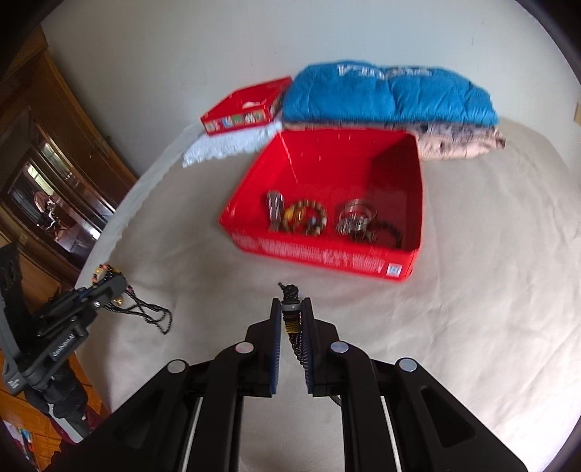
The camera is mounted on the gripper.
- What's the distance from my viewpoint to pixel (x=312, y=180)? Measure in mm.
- 378 millimeters.
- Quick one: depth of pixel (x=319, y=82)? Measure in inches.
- 15 inches or so.
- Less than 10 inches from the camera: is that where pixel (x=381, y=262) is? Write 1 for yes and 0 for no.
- 1
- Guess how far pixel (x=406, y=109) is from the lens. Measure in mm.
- Estimated at 312 millimeters.
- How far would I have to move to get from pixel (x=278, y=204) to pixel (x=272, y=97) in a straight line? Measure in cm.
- About 36 centimeters apart.
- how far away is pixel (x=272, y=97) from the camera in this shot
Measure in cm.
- Somewhere near 48 centimeters.
